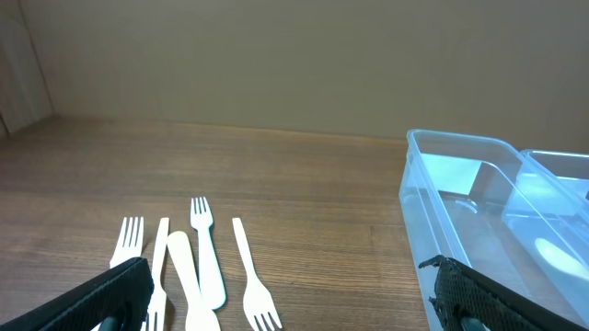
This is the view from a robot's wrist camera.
In the image from the wrist camera, what shift lines the gripper up on the fork at (259, 303)? 0.03 metres left, then 0.16 metres down
Relative to my gripper, is the white handle at (209, 272) on the left or the right? Left
Exercise: find the lateral displacement from the fingertips to the container at (491, 216). 0.27 metres right
What advance is still needed to bring the fingertips level with the fork at (259, 303)? 0.12 metres
wrist view, how much up or down to line the jaws with the white handle at (209, 272)? 0.15 metres down
